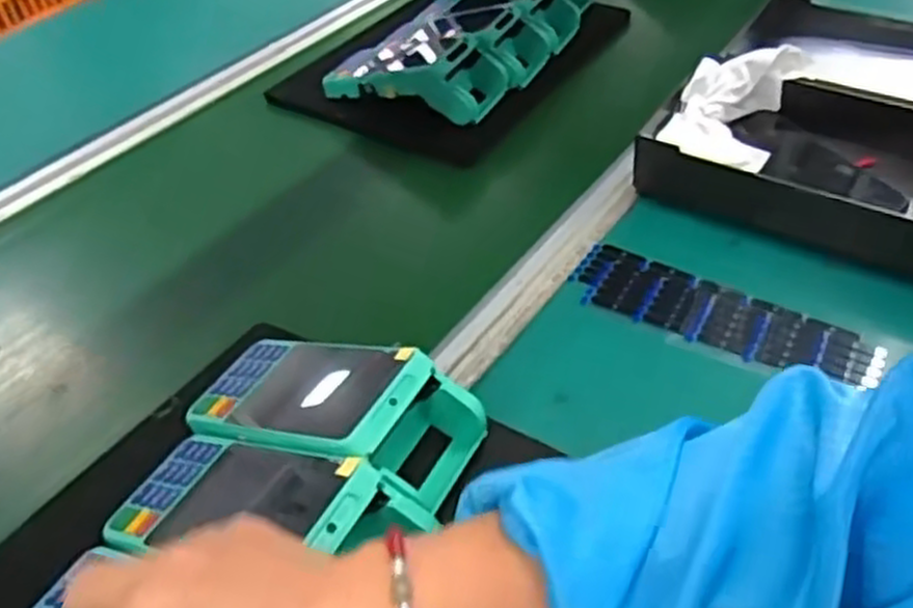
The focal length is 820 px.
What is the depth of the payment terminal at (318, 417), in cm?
46.5
